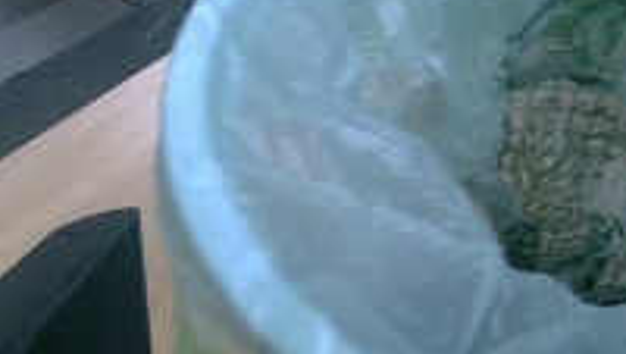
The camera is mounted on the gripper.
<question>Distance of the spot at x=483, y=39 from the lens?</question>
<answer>It's about 27.8 cm away.</answer>
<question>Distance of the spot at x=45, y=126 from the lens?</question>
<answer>It's about 152.3 cm away.</answer>
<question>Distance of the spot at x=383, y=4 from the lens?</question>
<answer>It's about 25.9 cm away.</answer>
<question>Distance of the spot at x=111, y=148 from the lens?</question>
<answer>It's about 54.7 cm away.</answer>
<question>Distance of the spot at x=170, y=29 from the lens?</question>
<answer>It's about 179.0 cm away.</answer>
